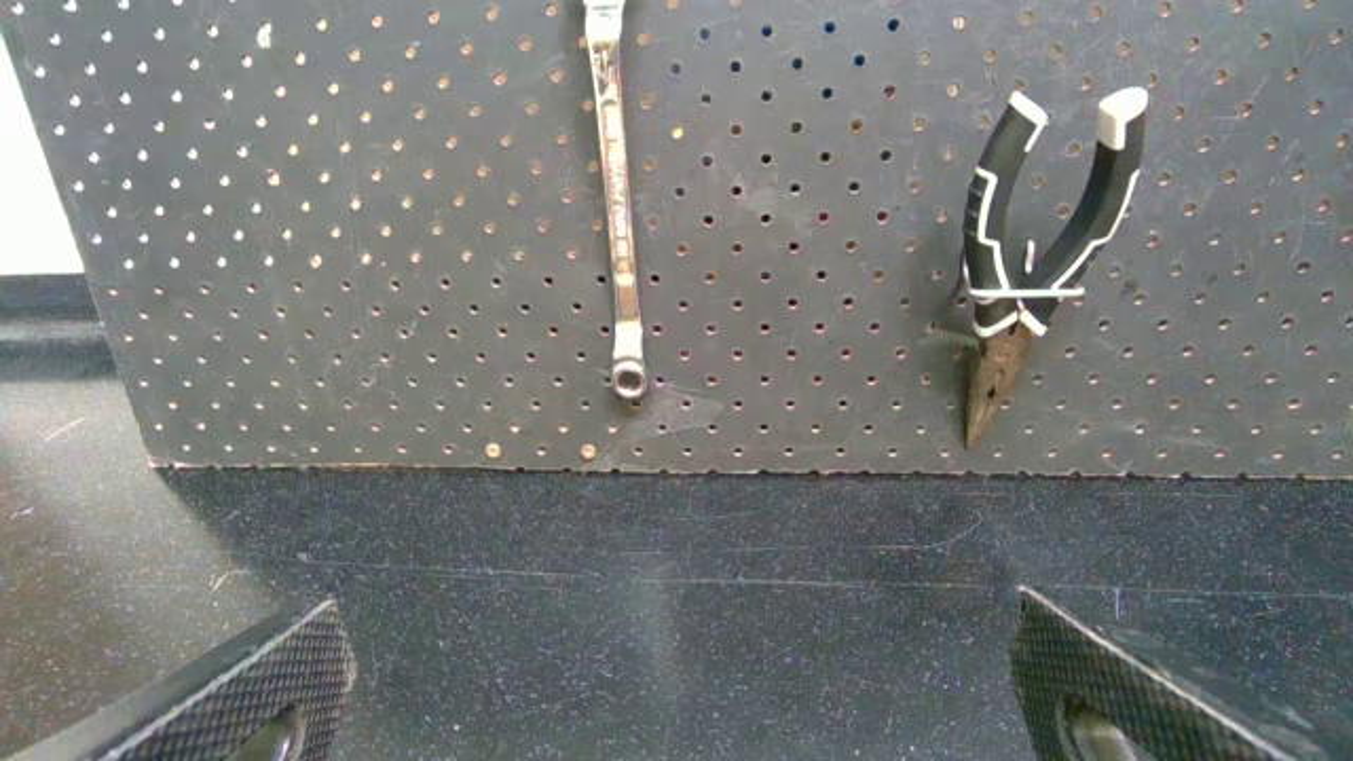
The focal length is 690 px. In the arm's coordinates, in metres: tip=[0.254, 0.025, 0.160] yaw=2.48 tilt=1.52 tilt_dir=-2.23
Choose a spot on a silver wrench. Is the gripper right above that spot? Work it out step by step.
Silver wrench: at (622, 284)
Going straight down, the gripper lands: below the picture
Gap right in the picture ≈ -0.037 m
Gap up in the picture ≈ 0.239 m
Picture right, in the arm's axes = (cos(yaw), sin(yaw)) = (cos(2.48), sin(2.48)) = (-0.789, 0.614)
Picture up, in the arm's axes = (-sin(yaw), cos(yaw)) = (-0.614, -0.789)
Move = gap right × picture right + gap up × picture up = -0.037 × (-0.789, 0.614) + 0.239 × (-0.614, -0.789) = (-0.118, -0.211) m
New position = tip + move = (0.254, 0.025) + (-0.118, -0.211) = (0.136, -0.186) m
Length of the move = √((-0.118)² + (-0.211)²) = 0.242 m
Lined up (within 0.02 m)? 0.242 ≥ 0.02, so no
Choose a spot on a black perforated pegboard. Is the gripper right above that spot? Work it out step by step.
Black perforated pegboard: at (322, 157)
Going straight down, the gripper lands: below the picture
Gap right in the picture ≈ -0.177 m
Gap up in the picture ≈ 0.255 m
Picture right, in the arm's axes = (cos(yaw), sin(yaw)) = (cos(2.48), sin(2.48)) = (-0.789, 0.614)
Picture up, in the arm's axes = (-sin(yaw), cos(yaw)) = (-0.614, -0.789)
Move = gap right × picture right + gap up × picture up = -0.177 × (-0.789, 0.614) + 0.255 × (-0.614, -0.789) = (-0.017, -0.310) m
New position = tip + move = (0.254, 0.025) + (-0.017, -0.310) = (0.237, -0.285) m
Length of the move = √((-0.017)² + (-0.310)²) = 0.310 m
Lined up (within 0.02 m)? 0.310 ≥ 0.02, so no
